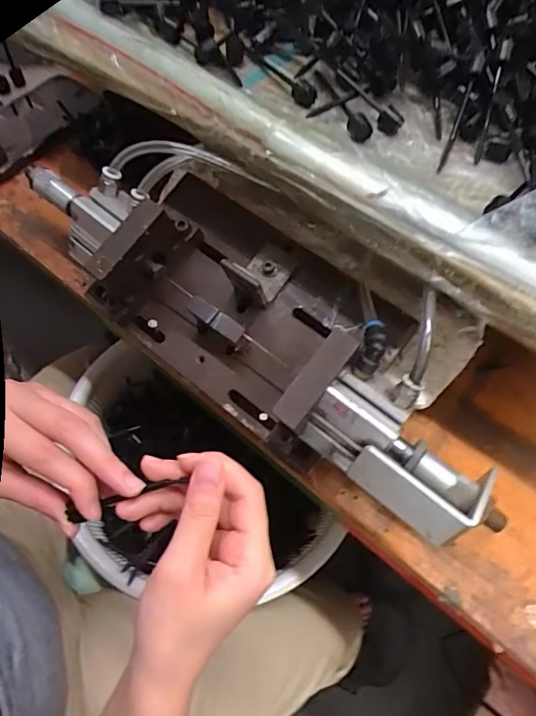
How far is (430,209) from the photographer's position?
307mm

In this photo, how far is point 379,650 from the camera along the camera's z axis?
3.026 feet

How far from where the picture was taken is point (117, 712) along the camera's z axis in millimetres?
256

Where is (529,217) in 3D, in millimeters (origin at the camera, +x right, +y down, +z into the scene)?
(145, -78, 269)

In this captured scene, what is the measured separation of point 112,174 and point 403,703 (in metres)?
1.00

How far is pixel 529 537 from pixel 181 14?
49.9 centimetres

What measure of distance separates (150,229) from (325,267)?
0.470 feet

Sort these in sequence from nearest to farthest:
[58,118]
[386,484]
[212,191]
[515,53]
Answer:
[386,484]
[515,53]
[212,191]
[58,118]

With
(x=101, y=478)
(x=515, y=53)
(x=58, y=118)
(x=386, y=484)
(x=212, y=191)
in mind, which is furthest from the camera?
(x=58, y=118)

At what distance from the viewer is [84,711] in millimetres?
395

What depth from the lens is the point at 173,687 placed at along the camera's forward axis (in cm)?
24.0

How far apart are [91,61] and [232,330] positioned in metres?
0.24

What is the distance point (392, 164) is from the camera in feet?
1.14

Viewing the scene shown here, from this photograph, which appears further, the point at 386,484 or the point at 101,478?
the point at 386,484

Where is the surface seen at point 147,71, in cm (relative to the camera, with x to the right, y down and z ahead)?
(-9.2, -21.9, 36.9)

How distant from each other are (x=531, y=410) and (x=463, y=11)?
1.059 ft

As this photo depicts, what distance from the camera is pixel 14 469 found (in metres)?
0.28

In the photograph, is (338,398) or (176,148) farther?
(176,148)

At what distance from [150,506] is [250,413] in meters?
0.13

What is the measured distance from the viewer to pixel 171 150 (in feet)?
1.19

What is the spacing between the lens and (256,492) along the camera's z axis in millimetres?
259

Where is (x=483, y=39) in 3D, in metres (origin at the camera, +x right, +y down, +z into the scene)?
(0.160, -0.235, 0.358)
